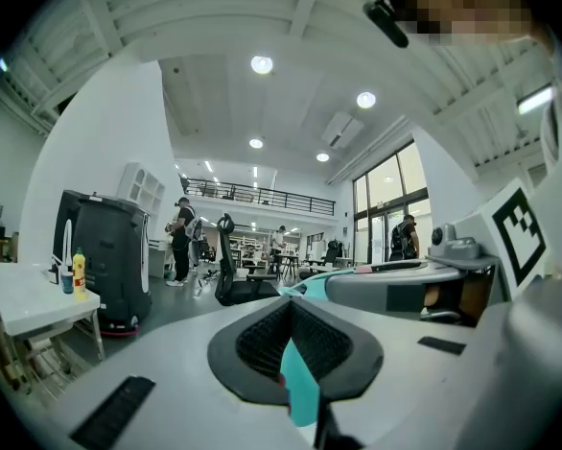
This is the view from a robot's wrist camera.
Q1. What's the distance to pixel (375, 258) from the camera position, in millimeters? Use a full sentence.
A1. Seen from the camera, pixel (375, 258) lies at a depth of 4294 mm.

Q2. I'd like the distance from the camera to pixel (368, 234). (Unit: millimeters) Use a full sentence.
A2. Pixel (368, 234) is at a depth of 4709 mm.

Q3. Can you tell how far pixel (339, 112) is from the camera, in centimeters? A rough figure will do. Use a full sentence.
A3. The distance from the camera to pixel (339, 112) is 365 cm.

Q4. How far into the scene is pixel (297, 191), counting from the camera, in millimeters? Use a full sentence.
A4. Measured from the camera, pixel (297, 191) is 6483 mm away.

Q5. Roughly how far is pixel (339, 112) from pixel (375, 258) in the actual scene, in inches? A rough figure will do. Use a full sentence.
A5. From pixel (339, 112) to pixel (375, 258) it is 193 in.

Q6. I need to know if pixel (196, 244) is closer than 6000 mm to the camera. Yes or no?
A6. yes

